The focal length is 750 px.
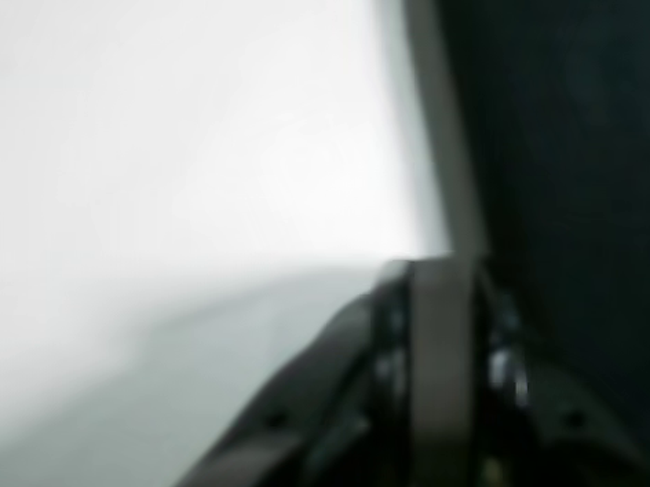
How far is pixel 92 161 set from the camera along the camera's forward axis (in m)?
0.120

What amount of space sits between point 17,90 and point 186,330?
0.043 meters

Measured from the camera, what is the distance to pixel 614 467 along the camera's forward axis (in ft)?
0.241

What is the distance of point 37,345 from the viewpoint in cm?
11.5

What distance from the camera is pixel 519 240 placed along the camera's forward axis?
12.7 cm

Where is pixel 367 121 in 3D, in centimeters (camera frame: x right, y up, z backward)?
(0.8, 2.0, -12.7)

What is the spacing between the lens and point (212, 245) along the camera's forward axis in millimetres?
120

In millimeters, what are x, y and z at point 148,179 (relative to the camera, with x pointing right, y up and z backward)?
(-26, 9, -120)

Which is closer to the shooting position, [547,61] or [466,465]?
[466,465]

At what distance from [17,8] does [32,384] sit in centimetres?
5.6

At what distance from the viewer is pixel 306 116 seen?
4.95 inches

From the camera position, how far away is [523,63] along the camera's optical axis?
5.24 inches

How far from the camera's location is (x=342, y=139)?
12.6 cm

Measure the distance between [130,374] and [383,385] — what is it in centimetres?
4.3

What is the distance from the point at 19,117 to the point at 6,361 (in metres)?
0.036

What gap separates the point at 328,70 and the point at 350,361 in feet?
0.181

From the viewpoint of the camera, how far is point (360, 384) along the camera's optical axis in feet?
0.295

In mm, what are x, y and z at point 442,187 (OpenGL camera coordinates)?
(20, 9, -127)

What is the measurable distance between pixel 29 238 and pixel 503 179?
0.247 ft
